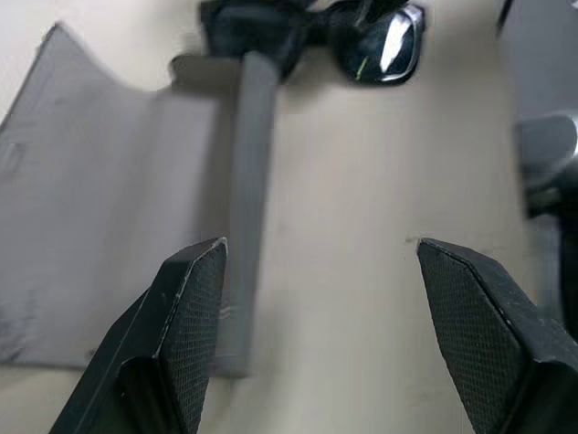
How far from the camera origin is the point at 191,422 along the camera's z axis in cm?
6.8

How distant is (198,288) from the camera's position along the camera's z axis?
7.8cm

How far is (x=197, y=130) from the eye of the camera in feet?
0.655

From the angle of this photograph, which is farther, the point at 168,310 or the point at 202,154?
the point at 202,154

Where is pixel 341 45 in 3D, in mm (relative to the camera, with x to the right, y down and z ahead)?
(32, -107, 221)

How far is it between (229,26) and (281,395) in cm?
19.7

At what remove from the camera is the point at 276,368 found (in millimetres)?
145

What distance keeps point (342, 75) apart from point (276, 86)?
45 mm

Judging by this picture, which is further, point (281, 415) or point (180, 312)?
point (281, 415)

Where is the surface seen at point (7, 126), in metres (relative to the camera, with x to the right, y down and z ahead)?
(-0.153, -0.049, 0.193)

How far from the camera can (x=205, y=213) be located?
0.579 ft

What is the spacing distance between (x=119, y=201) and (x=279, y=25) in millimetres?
134

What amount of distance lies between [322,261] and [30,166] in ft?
0.517

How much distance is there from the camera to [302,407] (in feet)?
0.452

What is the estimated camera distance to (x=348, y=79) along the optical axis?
0.221 m

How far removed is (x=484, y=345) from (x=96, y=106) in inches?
8.61

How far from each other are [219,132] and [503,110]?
0.552 feet

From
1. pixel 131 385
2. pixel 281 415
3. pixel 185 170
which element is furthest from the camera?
pixel 185 170

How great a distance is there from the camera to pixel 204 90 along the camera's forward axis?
0.698ft

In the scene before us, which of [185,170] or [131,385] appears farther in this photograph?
[185,170]

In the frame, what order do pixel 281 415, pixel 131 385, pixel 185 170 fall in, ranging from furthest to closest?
pixel 185 170, pixel 281 415, pixel 131 385

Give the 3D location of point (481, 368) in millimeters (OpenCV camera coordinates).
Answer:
(37, 29, 68)

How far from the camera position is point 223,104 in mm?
208
